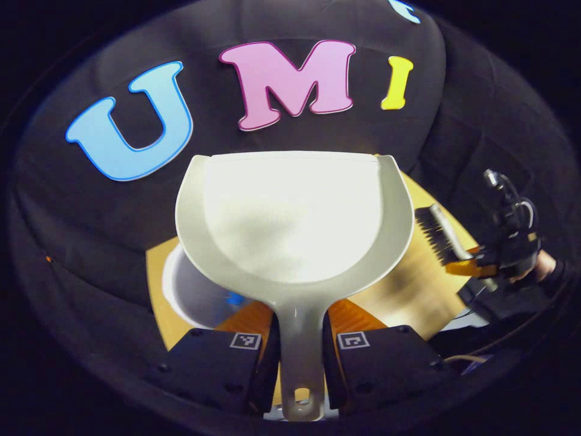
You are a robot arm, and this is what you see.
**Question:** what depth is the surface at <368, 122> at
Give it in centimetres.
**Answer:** 61.4 cm from the camera.

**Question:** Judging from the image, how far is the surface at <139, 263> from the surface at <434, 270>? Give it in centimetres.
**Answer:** Roughly 115.2 cm.

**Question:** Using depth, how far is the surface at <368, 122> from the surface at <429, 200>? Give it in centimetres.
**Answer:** Roughly 47.4 cm in a straight line.

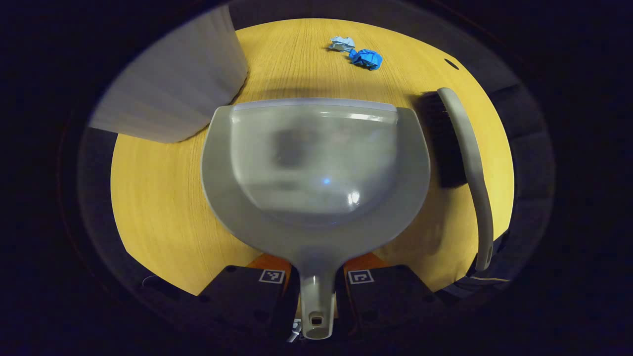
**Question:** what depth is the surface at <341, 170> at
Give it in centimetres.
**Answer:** 14.8 cm from the camera.

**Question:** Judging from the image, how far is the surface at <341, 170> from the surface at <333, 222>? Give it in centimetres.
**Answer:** Roughly 5.6 cm.

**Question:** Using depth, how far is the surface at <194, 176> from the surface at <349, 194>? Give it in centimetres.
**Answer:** Roughly 17.8 cm in a straight line.

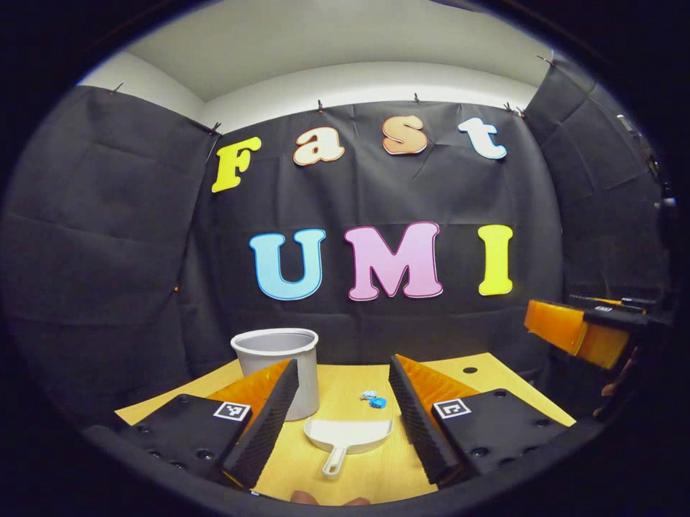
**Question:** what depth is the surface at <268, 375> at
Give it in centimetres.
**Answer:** 11.4 cm from the camera.

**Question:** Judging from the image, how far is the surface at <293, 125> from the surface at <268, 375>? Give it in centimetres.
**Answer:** Roughly 124.2 cm.

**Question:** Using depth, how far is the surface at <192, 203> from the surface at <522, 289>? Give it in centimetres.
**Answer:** Roughly 162.6 cm in a straight line.

